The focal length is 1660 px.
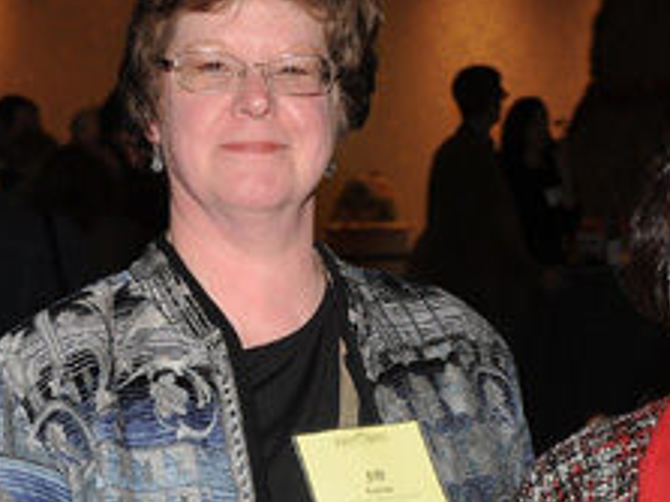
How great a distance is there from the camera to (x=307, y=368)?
7.07 ft

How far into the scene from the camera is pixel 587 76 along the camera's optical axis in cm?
865

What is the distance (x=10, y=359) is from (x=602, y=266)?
5.22 metres

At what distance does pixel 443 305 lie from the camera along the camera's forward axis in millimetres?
2297

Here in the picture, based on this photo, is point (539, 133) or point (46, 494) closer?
point (46, 494)

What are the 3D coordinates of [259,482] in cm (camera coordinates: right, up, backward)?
(-9, -28, -201)

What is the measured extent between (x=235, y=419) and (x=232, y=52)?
0.45m

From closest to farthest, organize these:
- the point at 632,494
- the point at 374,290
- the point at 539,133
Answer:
the point at 632,494
the point at 374,290
the point at 539,133

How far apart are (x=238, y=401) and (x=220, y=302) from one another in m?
0.15

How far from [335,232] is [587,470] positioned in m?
6.96

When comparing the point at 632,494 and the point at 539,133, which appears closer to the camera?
the point at 632,494

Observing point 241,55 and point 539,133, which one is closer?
point 241,55

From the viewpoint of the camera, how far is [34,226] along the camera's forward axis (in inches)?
192

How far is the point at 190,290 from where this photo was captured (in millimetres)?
2108

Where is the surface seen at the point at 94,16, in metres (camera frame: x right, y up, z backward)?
(-1.35, 1.33, -9.55)

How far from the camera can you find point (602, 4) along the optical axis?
8.58m

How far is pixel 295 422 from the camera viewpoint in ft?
6.92

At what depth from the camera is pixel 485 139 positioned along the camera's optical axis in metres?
6.77

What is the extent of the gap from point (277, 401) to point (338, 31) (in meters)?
0.48

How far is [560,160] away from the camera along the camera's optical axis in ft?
26.0

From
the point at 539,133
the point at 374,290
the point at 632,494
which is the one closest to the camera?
the point at 632,494

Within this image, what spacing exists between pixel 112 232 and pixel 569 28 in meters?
3.57

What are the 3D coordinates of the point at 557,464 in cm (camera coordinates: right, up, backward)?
(27, -26, -200)
